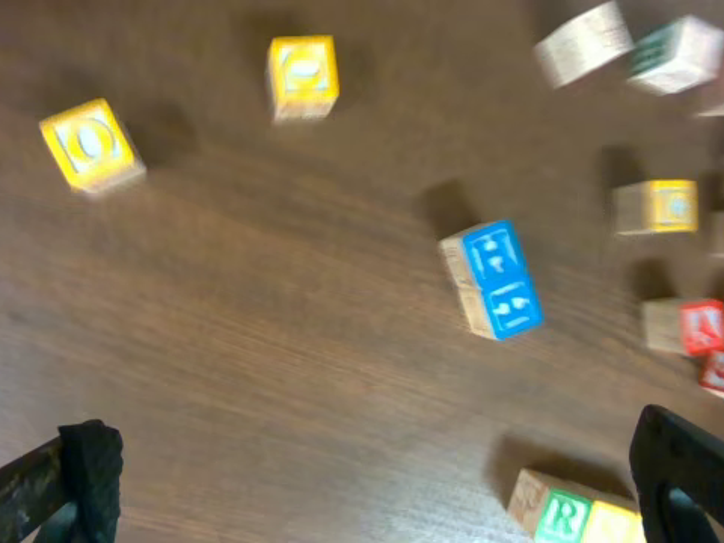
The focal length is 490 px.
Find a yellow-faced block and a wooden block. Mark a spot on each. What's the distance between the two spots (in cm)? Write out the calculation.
Yellow-faced block: at (673, 208), depth ≈ 29.0 cm
Wooden block: at (677, 59), depth ≈ 29.1 cm
Offset across the image ≈ 9.0 cm
Depth offset = 29.1 − 29.0 = 0.1 cm
Distance = √(offset across the image² + depth offset²) = √(9.0² + 0.1²) = 9.0 cm
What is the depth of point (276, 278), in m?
0.270
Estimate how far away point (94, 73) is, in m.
0.251
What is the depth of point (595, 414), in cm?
31.2
